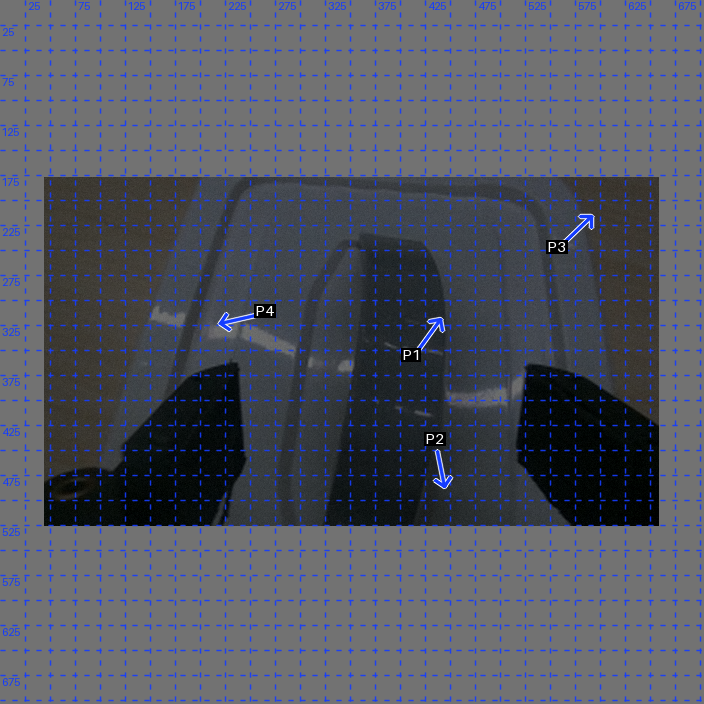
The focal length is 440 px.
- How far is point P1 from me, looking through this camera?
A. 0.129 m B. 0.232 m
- A
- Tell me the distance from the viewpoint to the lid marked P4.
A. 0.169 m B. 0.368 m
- A
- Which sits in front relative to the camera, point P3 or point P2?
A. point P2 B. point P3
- A
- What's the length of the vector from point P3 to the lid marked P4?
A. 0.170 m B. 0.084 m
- A
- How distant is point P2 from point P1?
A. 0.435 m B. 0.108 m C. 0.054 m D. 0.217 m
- C
